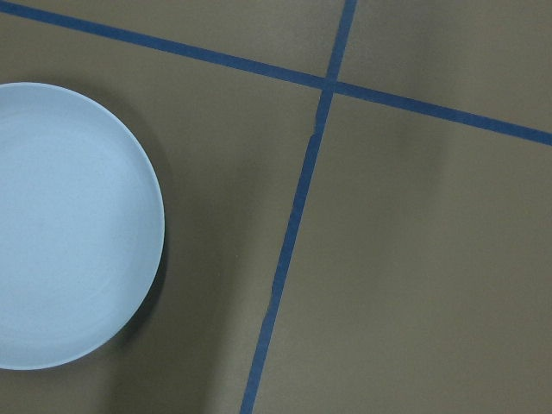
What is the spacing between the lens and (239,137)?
342 mm

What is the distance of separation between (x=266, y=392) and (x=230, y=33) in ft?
1.015

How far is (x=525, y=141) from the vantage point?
0.339 m

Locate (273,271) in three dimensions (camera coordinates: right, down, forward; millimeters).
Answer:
(-3, 56, 340)

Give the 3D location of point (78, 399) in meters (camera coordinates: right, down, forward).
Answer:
(-0.172, 0.168, 0.344)

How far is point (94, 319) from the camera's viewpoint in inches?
13.15

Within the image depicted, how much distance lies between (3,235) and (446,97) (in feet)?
1.303

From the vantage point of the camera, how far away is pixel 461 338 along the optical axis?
337 mm

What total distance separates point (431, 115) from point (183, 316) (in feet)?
0.896

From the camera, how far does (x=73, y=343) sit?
1.083 ft

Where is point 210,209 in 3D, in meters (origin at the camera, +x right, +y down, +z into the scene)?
(-0.058, 0.003, 0.342)

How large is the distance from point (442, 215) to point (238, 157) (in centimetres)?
18.1

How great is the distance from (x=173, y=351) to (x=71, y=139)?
7.90 inches

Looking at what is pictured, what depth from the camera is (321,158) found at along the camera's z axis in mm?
341

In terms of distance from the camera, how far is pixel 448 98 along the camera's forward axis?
1.116 feet

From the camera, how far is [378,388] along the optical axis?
338 millimetres

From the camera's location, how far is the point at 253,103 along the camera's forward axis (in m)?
0.342

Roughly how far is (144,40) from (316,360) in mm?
312
